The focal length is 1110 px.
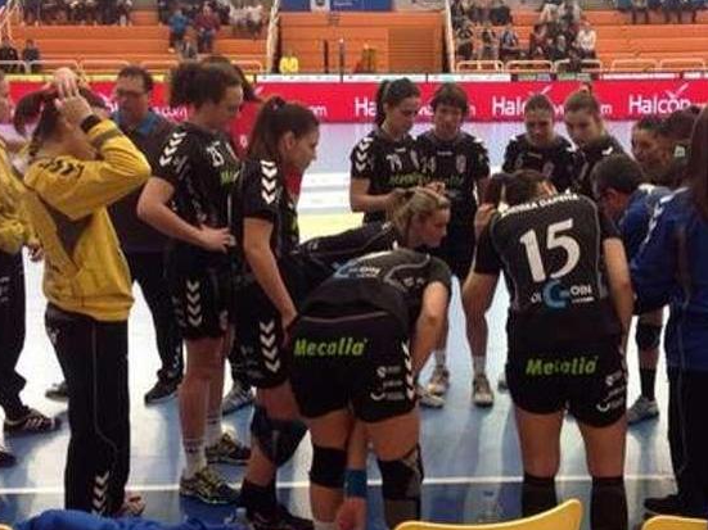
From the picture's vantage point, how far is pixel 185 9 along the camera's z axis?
2684 centimetres

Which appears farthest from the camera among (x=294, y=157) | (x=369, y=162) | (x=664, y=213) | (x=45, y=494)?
(x=369, y=162)

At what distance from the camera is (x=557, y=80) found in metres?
21.2

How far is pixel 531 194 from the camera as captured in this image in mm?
3804

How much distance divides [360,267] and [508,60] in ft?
70.5

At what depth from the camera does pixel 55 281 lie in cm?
412

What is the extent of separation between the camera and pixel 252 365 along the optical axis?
14.4 feet

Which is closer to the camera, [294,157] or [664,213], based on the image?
[664,213]

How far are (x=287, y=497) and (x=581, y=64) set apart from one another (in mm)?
19684

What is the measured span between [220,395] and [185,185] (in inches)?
43.1

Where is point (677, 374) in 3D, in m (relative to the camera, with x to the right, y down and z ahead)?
(1.11, 0.37, 3.71)

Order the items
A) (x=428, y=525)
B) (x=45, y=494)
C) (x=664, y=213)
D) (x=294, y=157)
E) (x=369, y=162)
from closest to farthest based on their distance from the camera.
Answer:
1. (x=428, y=525)
2. (x=664, y=213)
3. (x=294, y=157)
4. (x=45, y=494)
5. (x=369, y=162)

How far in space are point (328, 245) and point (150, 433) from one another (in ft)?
6.71

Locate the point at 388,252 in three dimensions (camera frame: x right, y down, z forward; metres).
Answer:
(0.12, -0.04, 3.84)

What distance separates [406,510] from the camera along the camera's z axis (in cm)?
373

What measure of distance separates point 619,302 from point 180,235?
1.86 meters

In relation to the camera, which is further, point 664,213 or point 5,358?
point 5,358

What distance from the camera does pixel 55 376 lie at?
22.5ft

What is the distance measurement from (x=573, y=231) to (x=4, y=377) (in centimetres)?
332

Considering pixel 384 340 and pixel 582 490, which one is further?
pixel 582 490

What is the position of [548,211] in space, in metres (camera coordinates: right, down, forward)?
(0.64, -0.18, 3.65)

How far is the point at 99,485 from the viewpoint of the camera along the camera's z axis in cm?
418

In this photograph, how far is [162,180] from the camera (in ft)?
15.4
